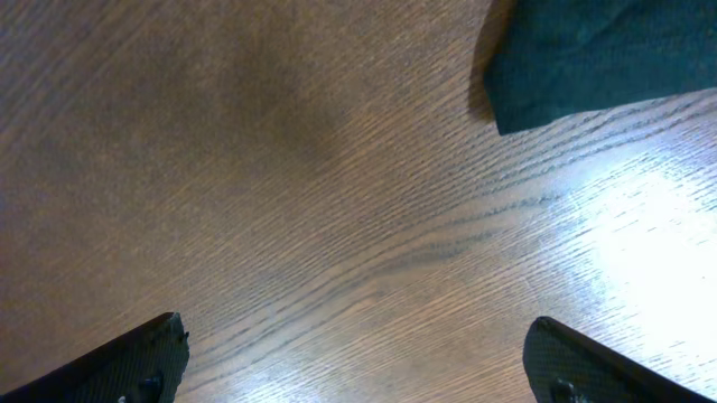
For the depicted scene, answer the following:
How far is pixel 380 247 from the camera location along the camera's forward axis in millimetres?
183

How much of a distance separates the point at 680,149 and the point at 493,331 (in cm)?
11.8

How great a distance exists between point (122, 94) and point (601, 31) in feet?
0.69

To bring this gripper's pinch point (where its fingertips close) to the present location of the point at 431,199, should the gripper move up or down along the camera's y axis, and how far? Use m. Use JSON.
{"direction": "up", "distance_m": 0.035}

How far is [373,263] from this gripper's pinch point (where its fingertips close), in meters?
0.09

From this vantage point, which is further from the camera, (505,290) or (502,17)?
(505,290)

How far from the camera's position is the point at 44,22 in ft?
0.55

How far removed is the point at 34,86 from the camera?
177mm

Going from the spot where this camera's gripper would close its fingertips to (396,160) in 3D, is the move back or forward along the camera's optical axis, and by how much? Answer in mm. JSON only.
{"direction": "forward", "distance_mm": 74}

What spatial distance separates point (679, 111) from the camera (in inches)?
5.84

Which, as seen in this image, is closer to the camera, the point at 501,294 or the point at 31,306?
the point at 501,294

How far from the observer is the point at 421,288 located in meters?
0.19

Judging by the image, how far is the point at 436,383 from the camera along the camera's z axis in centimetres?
20.6

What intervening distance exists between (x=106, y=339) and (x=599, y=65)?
0.30 meters

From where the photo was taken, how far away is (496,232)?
0.17m

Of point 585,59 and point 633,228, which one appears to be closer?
point 585,59

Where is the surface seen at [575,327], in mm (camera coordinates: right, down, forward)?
(113, 65, 185)

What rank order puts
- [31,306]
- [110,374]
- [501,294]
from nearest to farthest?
[110,374], [501,294], [31,306]

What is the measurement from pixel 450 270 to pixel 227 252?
117mm

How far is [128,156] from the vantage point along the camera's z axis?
0.601 feet

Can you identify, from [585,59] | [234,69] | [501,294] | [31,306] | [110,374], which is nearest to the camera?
[110,374]

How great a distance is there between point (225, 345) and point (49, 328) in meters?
0.12

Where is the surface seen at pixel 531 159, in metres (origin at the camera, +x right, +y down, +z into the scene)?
(0.079, -0.018, 0.161)

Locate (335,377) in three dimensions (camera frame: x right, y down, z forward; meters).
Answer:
(-0.012, 0.105, 0.213)

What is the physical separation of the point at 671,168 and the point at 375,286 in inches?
5.65

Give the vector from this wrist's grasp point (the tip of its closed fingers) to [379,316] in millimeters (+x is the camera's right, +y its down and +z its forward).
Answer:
(13, 28, 101)

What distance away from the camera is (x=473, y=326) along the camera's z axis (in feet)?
0.63
